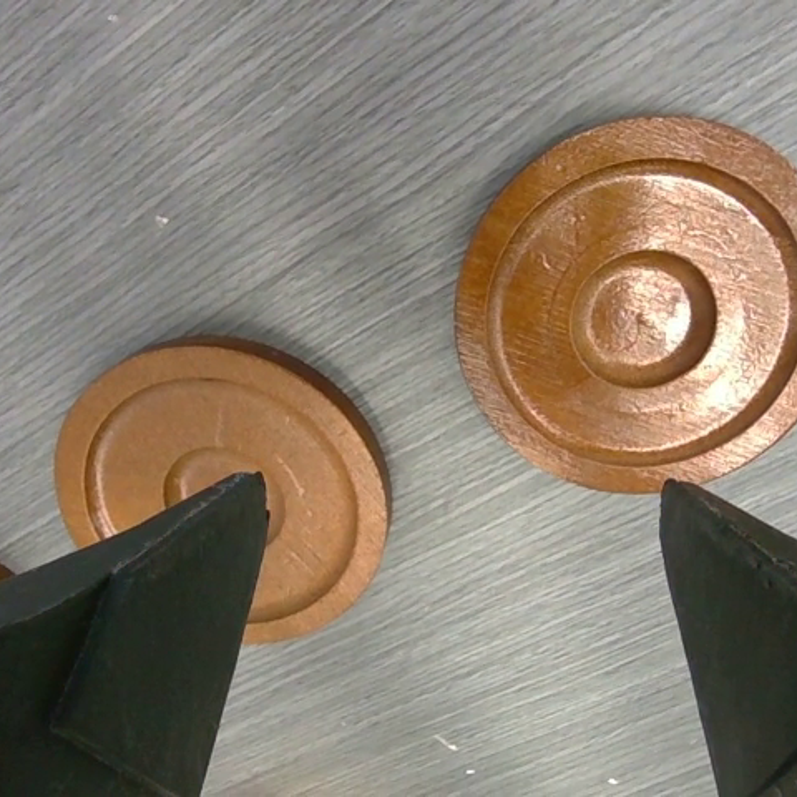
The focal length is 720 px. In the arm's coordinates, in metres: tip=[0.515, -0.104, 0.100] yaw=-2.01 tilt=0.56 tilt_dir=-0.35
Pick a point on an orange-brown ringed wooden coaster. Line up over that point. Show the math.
Orange-brown ringed wooden coaster: at (651, 311)
Spot straight below the gripper: (477, 393)
Gap right in the picture ≈ 0.050 m
Gap up in the picture ≈ 0.025 m
Picture right, in the arm's axes = (cos(yaw), sin(yaw)) = (cos(-2.01), sin(-2.01)) = (-0.425, -0.905)
Picture up, in the arm's axes = (-sin(yaw), cos(yaw)) = (0.905, -0.425)
Move = gap right · picture right + gap up · picture up = 0.050 · (-0.425, -0.905) + 0.025 · (0.905, -0.425) = (0.001, -0.056) m
Target = tip + move = (0.515, -0.104) + (0.001, -0.056) = (0.516, -0.160) m
Distance to move = √(0.001² + (-0.056)²) = 0.056 m
Lined up before the move (within 0.02 m)? 0.056 ≥ 0.02, so no
